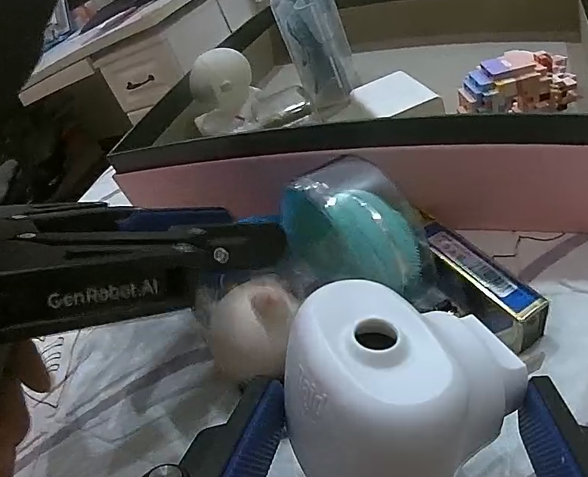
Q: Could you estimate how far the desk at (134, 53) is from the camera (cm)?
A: 113.8 centimetres
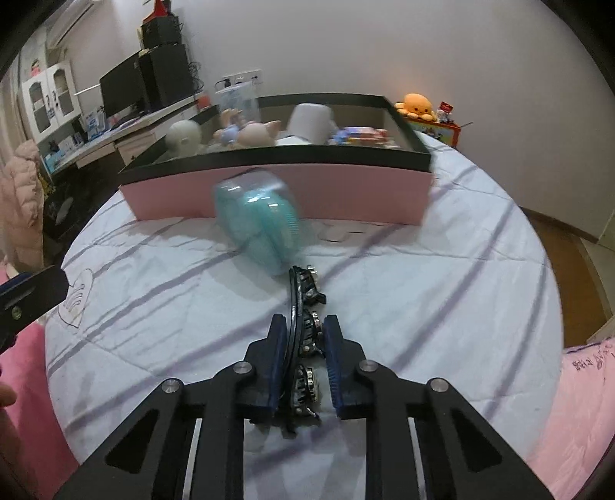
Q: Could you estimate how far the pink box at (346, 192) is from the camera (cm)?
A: 15.8 centimetres
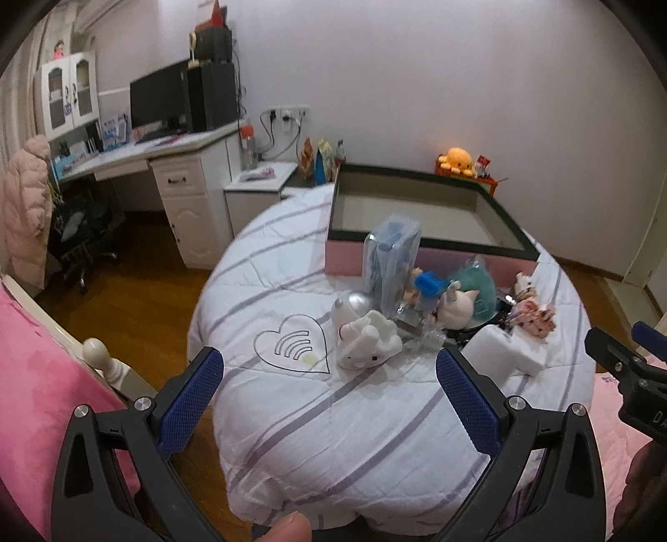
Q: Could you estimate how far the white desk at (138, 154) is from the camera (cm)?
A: 87.6 centimetres
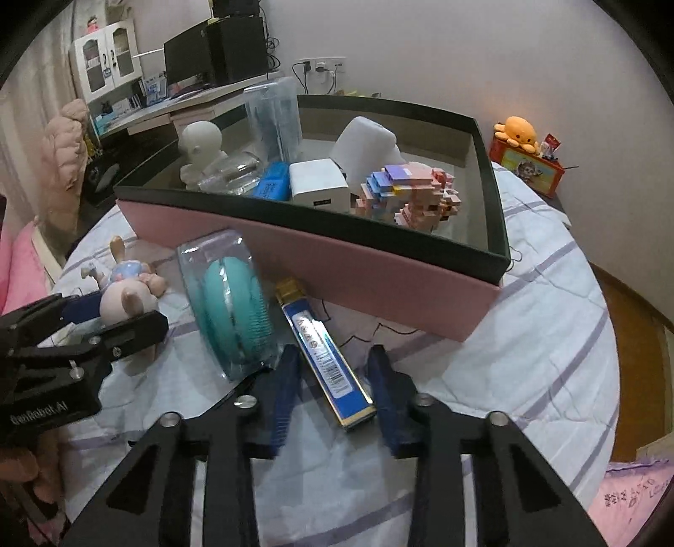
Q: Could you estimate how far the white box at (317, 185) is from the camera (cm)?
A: 16.5 centimetres
